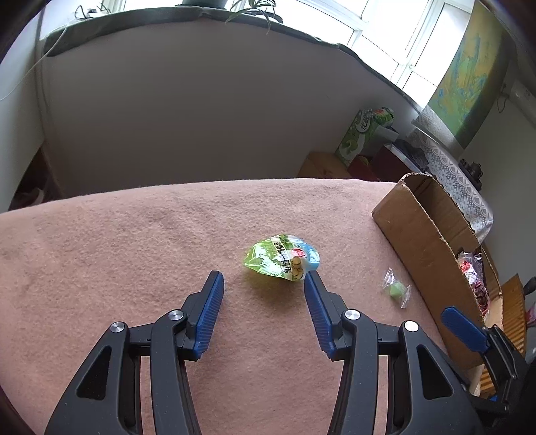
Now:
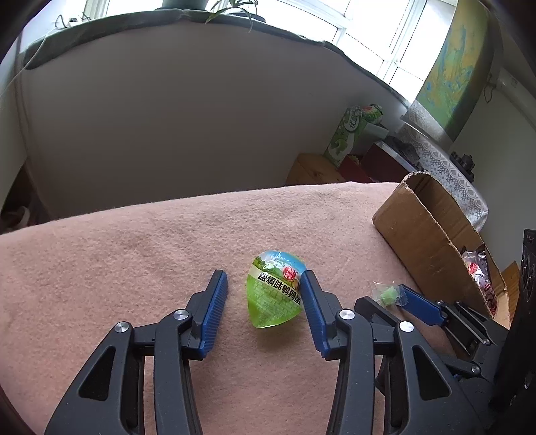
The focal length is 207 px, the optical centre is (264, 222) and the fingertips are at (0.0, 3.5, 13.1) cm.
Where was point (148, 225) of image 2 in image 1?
[172, 203]
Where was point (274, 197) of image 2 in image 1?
[283, 187]
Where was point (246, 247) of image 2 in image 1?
[257, 227]
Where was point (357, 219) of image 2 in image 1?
[358, 212]
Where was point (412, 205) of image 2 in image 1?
[407, 201]
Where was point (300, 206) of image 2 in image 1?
[306, 196]
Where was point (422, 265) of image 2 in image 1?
[415, 257]
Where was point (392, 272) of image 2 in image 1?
[387, 263]
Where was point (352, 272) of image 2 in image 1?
[349, 257]
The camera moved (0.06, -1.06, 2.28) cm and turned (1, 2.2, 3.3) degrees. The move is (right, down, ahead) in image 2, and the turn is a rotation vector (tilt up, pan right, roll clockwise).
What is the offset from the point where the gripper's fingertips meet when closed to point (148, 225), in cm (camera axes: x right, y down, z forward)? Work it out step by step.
Match in image 1: (172, 203)
Lens distortion: too large to triangulate
Depth by eye: about 13.1 cm
Right of the camera: about -8.2 cm
Down from the camera: about 0.2 cm
Offset = (right, down, depth) - fingertips = (-8.2, 0.2, 13.1) - (0.0, 3.5, 13.1) = (-8.2, -3.3, 0.0) cm
Would closing now pinch that exact spot? no
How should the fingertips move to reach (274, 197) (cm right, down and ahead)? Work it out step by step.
Match in image 1: (283, 187)
Lens distortion: small
With the camera's turn undone = (283, 187) rotated by (-1, -2.2, -3.3) degrees = (273, 190)
Parallax in y = 190 - 197 = -7 px, too small to triangulate
Depth by eye: about 18.6 cm
Right of the camera = (x - centre x) * depth / focal length = (274 - 264) * 18.6 / 207 = 0.9 cm
Down from the camera = (y - centre y) * depth / focal length = (197 - 222) * 18.6 / 207 = -2.2 cm
Offset = (right, down, depth) - fingertips = (0.9, -2.2, 18.6) - (0.0, 3.5, 13.1) = (0.9, -5.7, 5.5) cm
Would closing now pinch that exact spot? no
